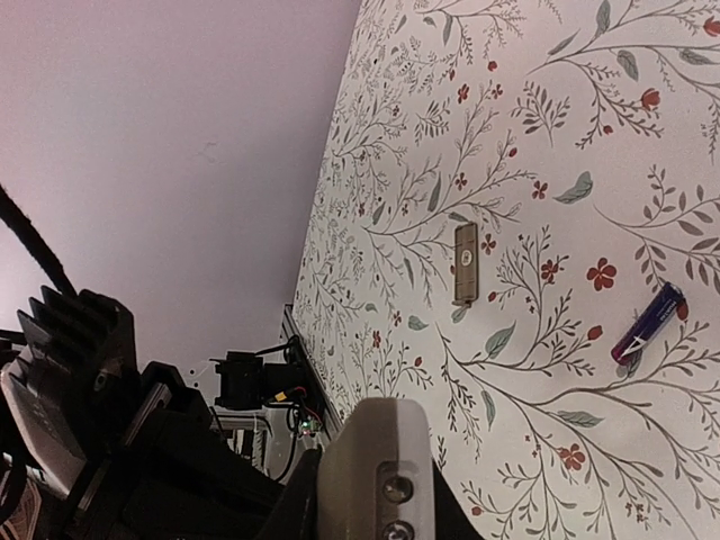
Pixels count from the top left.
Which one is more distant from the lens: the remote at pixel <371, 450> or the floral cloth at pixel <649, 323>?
The floral cloth.
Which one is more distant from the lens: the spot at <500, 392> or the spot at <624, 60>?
The spot at <500, 392>.
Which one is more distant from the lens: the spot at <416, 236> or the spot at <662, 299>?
The spot at <416, 236>.
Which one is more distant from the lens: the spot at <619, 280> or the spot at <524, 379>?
The spot at <524, 379>.
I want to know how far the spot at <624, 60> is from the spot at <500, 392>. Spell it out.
Twenty-one centimetres.
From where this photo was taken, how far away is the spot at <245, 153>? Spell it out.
Sixty-six centimetres.
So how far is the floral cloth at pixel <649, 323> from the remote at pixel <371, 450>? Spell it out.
Fourteen centimetres.
